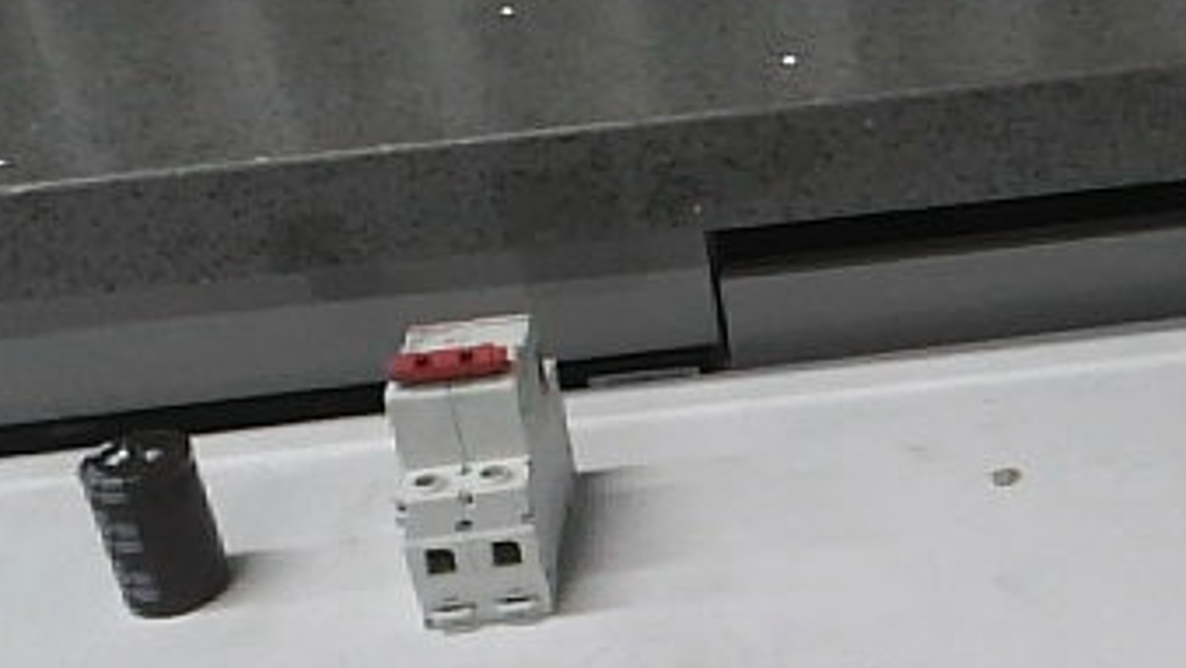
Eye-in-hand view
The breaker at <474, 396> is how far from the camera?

17.9 inches

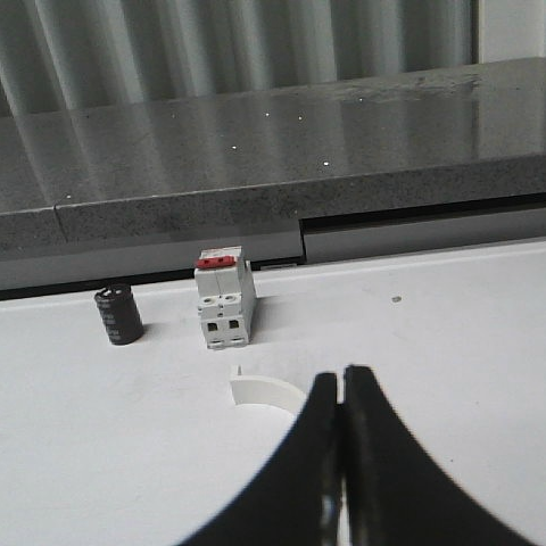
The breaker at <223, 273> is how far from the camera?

17.9 inches

